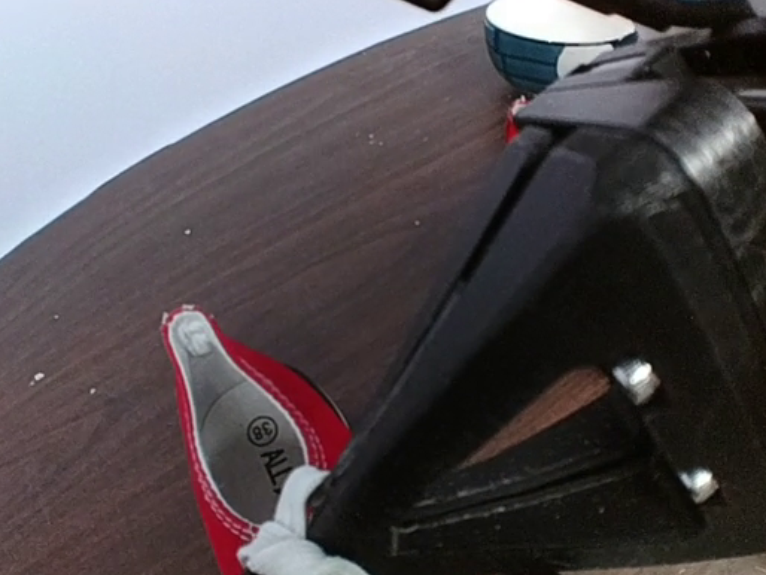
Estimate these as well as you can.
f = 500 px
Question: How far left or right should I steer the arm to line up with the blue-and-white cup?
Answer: 9.2 centimetres right

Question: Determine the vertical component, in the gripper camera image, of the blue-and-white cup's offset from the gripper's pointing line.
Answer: 12.6 centimetres up

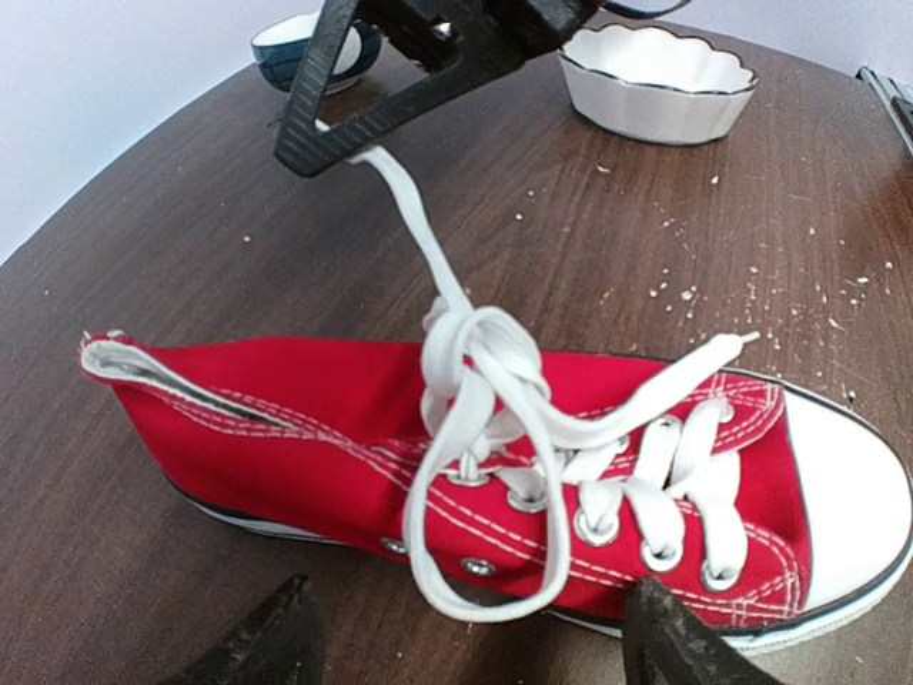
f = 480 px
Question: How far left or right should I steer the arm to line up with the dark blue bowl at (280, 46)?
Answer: 14.9 centimetres left

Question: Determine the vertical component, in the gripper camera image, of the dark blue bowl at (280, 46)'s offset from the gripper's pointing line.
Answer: 18.2 centimetres up

